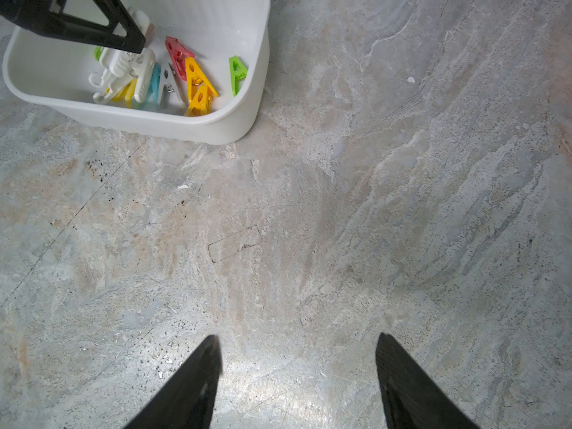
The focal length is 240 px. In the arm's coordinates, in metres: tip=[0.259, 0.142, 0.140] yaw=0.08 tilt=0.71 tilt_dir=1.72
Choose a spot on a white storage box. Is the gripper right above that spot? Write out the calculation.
White storage box: at (219, 27)
Spot straight below the gripper: (303, 307)
Offset right in the image ≈ -0.101 m
Offset up in the image ≈ 0.300 m
Image right, in the arm's axes = (cos(yaw), sin(yaw)) = (cos(0.08), sin(0.08)) = (0.997, 0.080)
Image up, in the arm's axes = (-sin(yaw), cos(yaw)) = (-0.080, 0.997)
Move = offset right * image right + offset up * image up = -0.101 * (0.997, 0.080) + 0.300 * (-0.080, 0.997) = (-0.125, 0.291) m
Goal = tip + move = (0.259, 0.142) + (-0.125, 0.291) = (0.134, 0.433) m
Length of the move = sqrt((-0.125)^2 + 0.291^2) = 0.317 m
Lined up (within 0.02 m)? 0.317 >= 0.02, so no
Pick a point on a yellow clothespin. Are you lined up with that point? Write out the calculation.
Yellow clothespin: at (195, 75)
Spot straight below the gripper: (303, 307)
Offset right in the image ≈ -0.122 m
Offset up in the image ≈ 0.231 m
Image right, in the arm's axes = (cos(yaw), sin(yaw)) = (cos(0.08), sin(0.08)) = (0.997, 0.080)
Image up, in the arm's axes = (-sin(yaw), cos(yaw)) = (-0.080, 0.997)
Move = offset right * image right + offset up * image up = -0.122 * (0.997, 0.080) + 0.231 * (-0.080, 0.997) = (-0.140, 0.221) m
Goal = tip + move = (0.259, 0.142) + (-0.140, 0.221) = (0.119, 0.363) m
Length of the move = sqrt((-0.140)^2 + 0.221^2) = 0.262 m
Lined up (within 0.02 m)? 0.262 >= 0.02, so no
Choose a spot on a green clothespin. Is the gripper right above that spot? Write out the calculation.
Green clothespin: at (238, 70)
Spot straight below the gripper: (303, 307)
Offset right in the image ≈ -0.073 m
Offset up in the image ≈ 0.238 m
Image right, in the arm's axes = (cos(yaw), sin(yaw)) = (cos(0.08), sin(0.08)) = (0.997, 0.080)
Image up, in the arm's axes = (-sin(yaw), cos(yaw)) = (-0.080, 0.997)
Move = offset right * image right + offset up * image up = -0.073 * (0.997, 0.080) + 0.238 * (-0.080, 0.997) = (-0.092, 0.231) m
Goal = tip + move = (0.259, 0.142) + (-0.092, 0.231) = (0.167, 0.373) m
Length of the move = sqrt((-0.092)^2 + 0.231^2) = 0.249 m
Lined up (within 0.02 m)? 0.249 >= 0.02, so no
